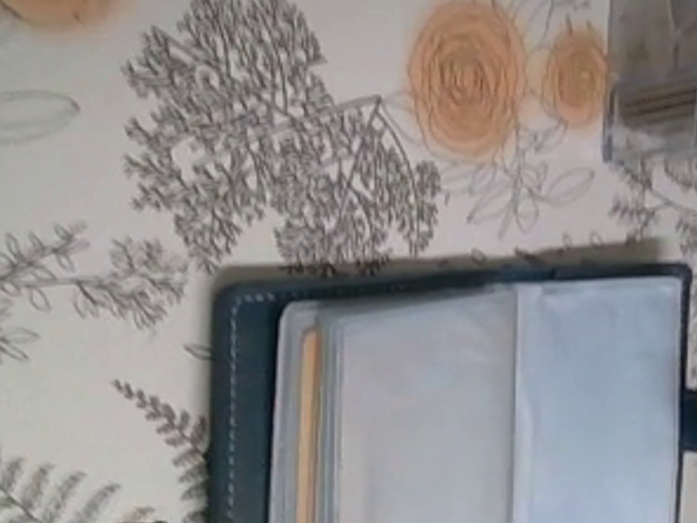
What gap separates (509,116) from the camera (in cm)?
24.3

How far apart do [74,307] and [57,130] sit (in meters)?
0.034

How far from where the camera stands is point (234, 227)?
0.201 meters

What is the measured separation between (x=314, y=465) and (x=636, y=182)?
138mm

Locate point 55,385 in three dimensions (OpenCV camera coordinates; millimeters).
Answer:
(-56, 24, 183)

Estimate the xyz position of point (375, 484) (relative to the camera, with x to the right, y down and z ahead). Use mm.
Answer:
(7, 52, 216)

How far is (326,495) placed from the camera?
209mm

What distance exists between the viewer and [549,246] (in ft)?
0.847

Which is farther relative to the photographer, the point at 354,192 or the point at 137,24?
the point at 354,192

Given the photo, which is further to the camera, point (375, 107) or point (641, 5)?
point (641, 5)

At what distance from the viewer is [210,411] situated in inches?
7.99

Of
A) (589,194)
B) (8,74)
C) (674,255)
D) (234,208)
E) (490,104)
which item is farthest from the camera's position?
(674,255)

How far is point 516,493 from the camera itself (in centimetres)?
24.7

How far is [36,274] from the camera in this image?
17.9cm

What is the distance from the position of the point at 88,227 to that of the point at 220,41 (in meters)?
0.047

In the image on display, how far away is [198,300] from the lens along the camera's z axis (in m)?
0.198

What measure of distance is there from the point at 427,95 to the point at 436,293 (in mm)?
49

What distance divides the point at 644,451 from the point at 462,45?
0.132 m

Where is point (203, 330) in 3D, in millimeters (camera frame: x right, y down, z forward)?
(-30, 15, 200)

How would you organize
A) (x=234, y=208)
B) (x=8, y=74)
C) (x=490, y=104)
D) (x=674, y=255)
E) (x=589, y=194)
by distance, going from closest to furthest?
(x=8, y=74)
(x=234, y=208)
(x=490, y=104)
(x=589, y=194)
(x=674, y=255)

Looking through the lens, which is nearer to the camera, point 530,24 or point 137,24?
point 137,24

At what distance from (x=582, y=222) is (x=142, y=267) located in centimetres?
13.4

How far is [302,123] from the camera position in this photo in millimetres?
207
